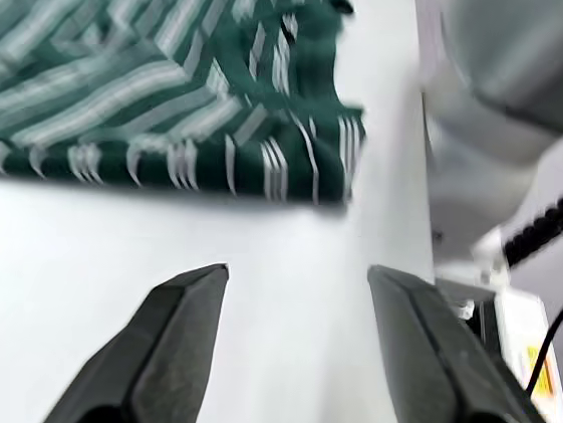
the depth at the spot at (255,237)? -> 15.8 cm.
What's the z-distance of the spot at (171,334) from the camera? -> 6.0 cm.
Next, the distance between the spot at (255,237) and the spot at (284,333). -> 5.2 cm.
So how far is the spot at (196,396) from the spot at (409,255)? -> 12.3 cm.
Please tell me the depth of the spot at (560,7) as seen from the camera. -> 10.5 cm.
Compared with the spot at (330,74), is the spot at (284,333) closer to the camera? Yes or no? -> Yes.
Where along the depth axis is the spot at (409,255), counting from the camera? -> 15.4 cm.
